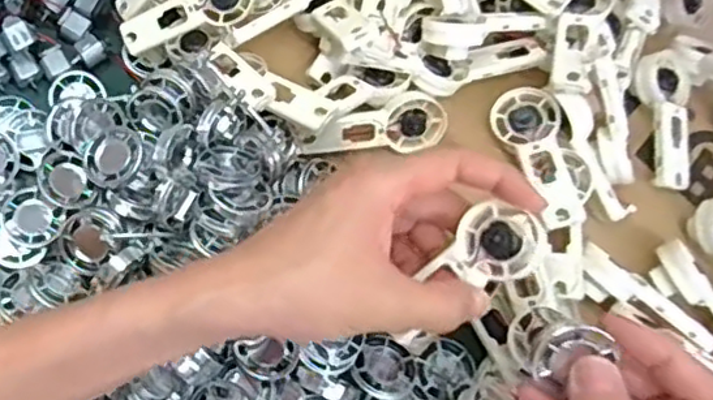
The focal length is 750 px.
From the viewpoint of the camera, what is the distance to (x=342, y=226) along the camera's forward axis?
14.42 inches

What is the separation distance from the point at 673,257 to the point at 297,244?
0.895 feet

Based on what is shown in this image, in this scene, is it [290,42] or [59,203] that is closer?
[59,203]

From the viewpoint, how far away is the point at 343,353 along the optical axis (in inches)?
18.26

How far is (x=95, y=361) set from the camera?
0.344m

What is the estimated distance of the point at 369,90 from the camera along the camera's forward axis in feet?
1.628

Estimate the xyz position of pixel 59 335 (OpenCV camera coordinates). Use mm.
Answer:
(-140, 65, 337)

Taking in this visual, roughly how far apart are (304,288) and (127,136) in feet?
0.563

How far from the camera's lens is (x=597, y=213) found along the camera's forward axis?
1.760 feet

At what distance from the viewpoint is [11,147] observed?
17.18 inches

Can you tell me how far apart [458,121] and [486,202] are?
0.446 ft

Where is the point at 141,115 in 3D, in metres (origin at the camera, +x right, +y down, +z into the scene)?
(-0.142, -0.056, 0.474)

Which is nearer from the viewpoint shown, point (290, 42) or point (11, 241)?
point (11, 241)

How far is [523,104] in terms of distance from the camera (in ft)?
1.741

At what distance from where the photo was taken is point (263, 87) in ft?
1.538

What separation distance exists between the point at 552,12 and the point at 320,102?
17.0cm

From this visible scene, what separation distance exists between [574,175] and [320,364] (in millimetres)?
202

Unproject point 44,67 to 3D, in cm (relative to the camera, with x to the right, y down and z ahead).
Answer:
(-20.8, -8.9, 46.3)

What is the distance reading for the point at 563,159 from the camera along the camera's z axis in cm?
52.3

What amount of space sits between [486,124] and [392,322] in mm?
209
